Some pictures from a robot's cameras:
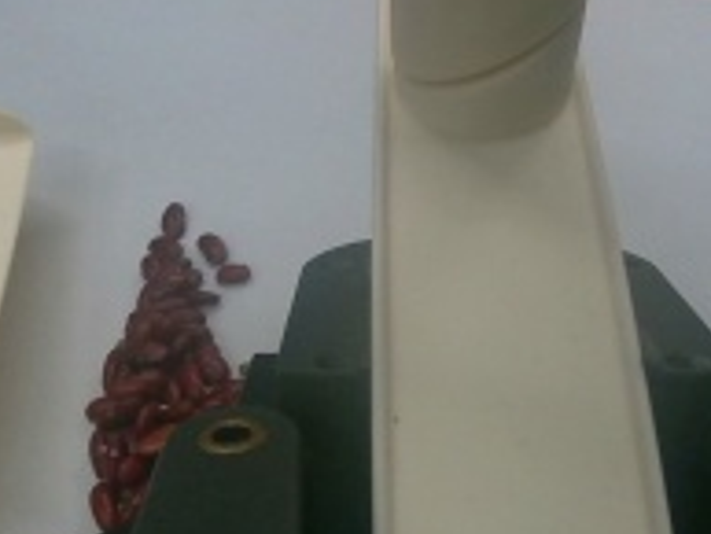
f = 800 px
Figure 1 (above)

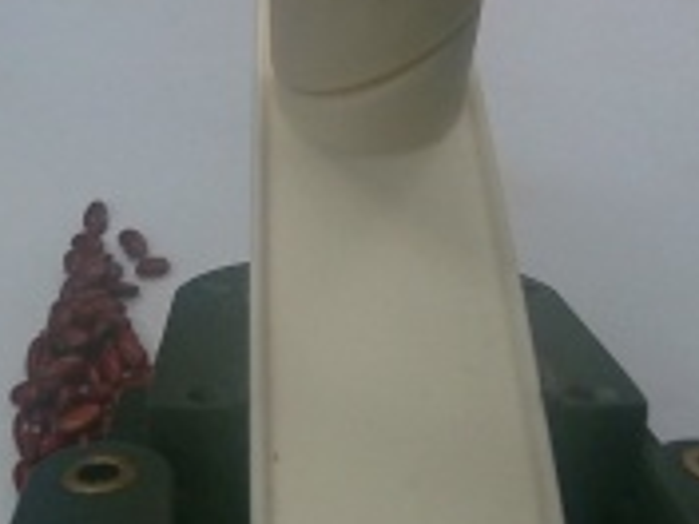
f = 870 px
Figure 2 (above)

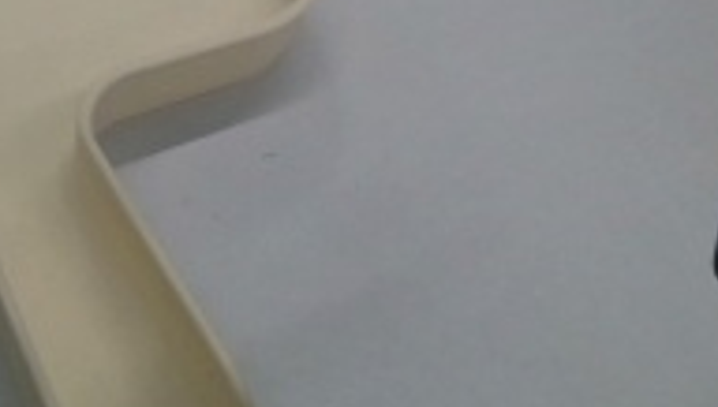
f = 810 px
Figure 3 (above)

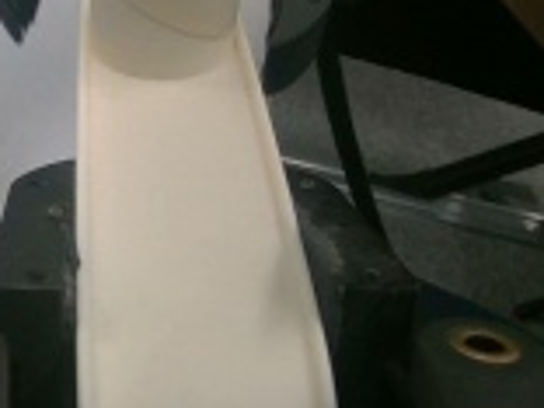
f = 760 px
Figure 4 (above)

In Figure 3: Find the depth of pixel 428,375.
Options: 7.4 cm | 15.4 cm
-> 15.4 cm
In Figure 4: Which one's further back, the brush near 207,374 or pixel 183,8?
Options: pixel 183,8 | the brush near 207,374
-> pixel 183,8
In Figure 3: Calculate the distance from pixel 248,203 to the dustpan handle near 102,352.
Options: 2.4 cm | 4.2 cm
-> 4.2 cm
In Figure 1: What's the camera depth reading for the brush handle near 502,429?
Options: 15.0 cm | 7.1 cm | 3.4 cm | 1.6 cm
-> 7.1 cm
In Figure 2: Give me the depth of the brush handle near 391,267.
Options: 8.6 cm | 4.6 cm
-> 8.6 cm
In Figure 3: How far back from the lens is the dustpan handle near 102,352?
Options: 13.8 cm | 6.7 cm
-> 13.8 cm
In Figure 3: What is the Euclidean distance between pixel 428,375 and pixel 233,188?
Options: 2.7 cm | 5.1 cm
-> 5.1 cm
